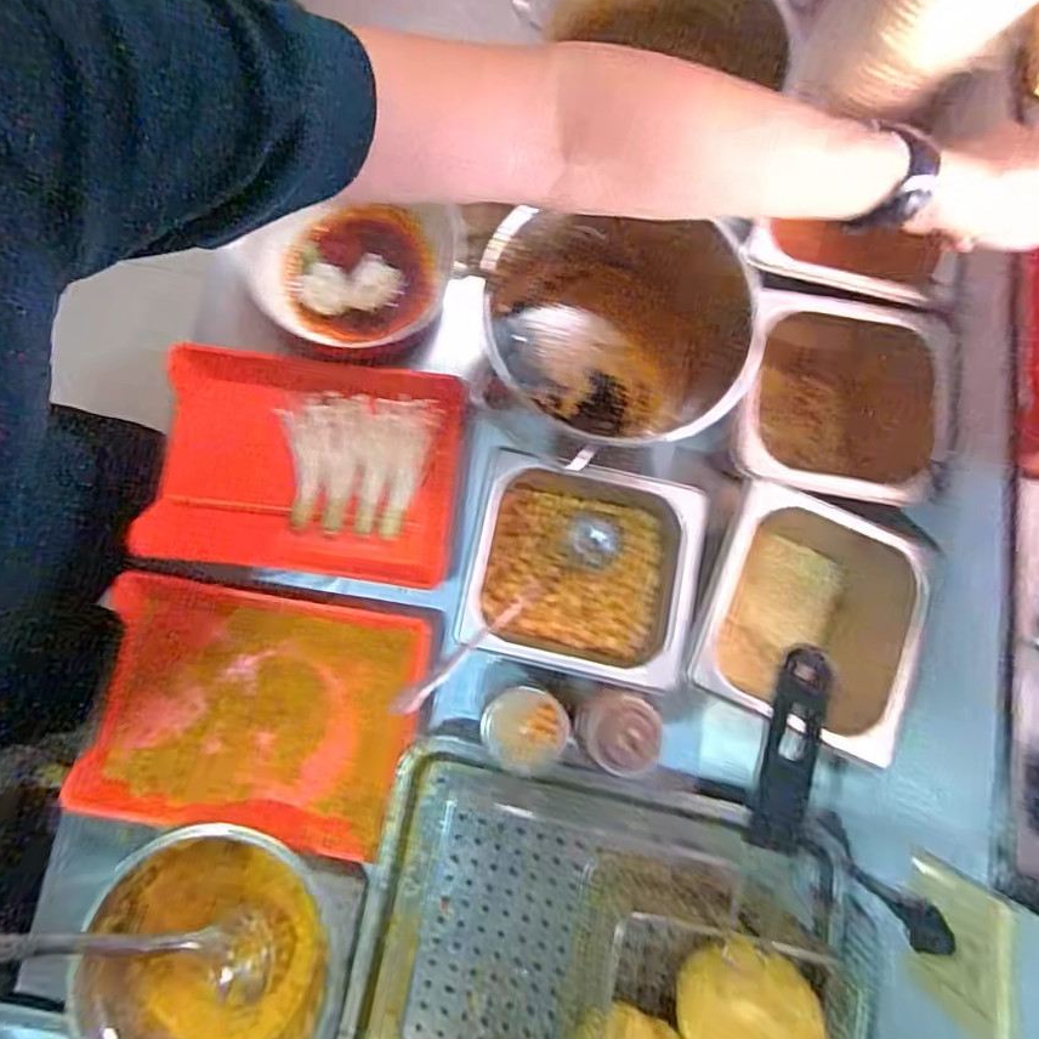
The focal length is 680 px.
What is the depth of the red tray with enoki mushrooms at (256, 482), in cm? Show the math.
Endpoints: (165, 452), (459, 484)
Real size ≈ 29.6 cm
Apparent size = √((459 - 165)² + (484 - 452)²) = 296 px
Distance from the camera = focal length · real size / apparent size = 680 · 29.6 / 296 = 68.0 cm
